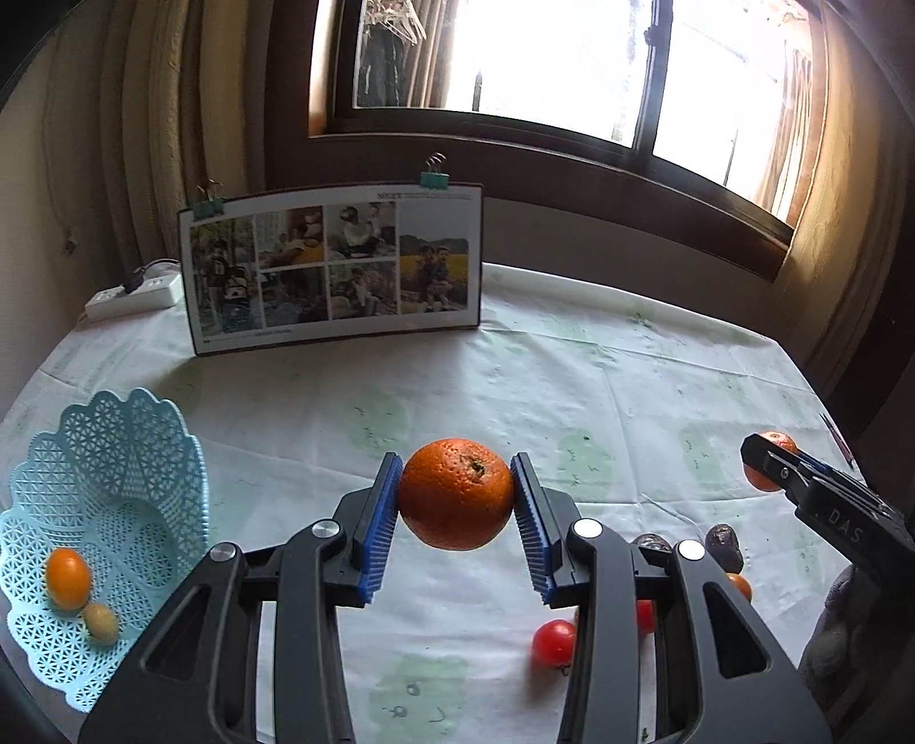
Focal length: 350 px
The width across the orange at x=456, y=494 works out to 3.5 cm.
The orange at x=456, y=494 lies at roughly 9.8 cm from the camera.
